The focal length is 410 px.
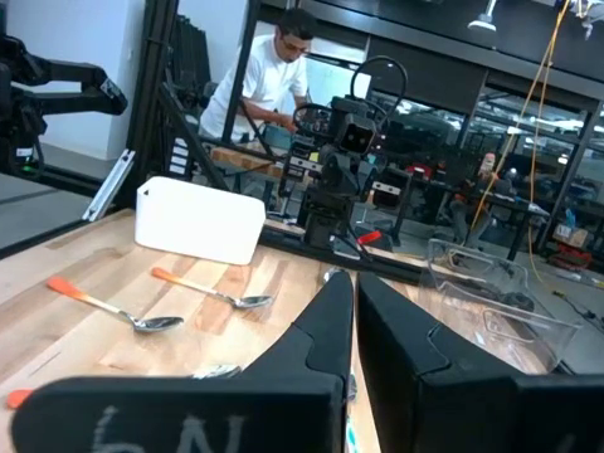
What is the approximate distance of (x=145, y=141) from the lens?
28.08 inches

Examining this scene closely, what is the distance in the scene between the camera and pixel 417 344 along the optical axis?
0.223ft

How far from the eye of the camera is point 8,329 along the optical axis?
13.80 inches

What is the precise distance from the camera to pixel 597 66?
3.380 meters

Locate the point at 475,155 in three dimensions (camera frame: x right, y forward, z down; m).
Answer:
(1.494, 3.443, -0.614)

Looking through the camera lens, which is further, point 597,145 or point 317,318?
point 597,145

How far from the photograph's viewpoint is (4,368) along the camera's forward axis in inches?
12.29

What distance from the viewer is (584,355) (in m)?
2.508

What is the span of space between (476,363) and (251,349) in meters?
0.365

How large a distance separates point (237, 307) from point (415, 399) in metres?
0.423

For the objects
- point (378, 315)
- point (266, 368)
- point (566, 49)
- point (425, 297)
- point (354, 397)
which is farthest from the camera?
point (566, 49)

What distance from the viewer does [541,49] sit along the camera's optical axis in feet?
11.099

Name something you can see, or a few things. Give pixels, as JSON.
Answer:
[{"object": "person", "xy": [268, 77]}]

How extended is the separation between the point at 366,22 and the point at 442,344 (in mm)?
3807

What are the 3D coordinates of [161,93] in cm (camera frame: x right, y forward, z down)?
(-24.0, 71.2, -22.9)

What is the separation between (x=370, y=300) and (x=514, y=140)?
13.213 ft

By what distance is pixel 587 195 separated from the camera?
143.95 inches

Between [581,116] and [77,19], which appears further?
[581,116]
